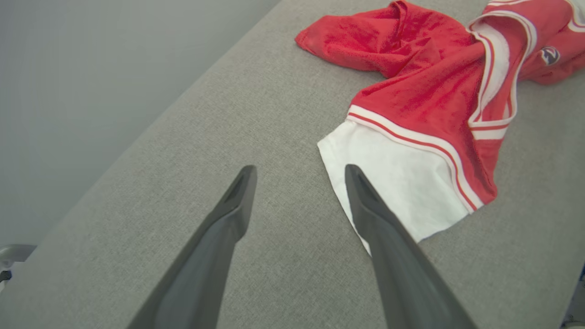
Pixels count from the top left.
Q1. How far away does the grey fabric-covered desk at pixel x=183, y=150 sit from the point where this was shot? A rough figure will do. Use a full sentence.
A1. The scene depth at the grey fabric-covered desk at pixel x=183, y=150 is 0.28 m.

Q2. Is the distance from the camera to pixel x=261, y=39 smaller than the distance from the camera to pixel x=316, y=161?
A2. no

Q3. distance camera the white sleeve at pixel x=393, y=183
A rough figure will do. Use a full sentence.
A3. Measured from the camera, the white sleeve at pixel x=393, y=183 is 0.21 m away.

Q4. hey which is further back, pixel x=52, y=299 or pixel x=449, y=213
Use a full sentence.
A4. Of the two, pixel x=52, y=299 and pixel x=449, y=213, the farther is pixel x=52, y=299.

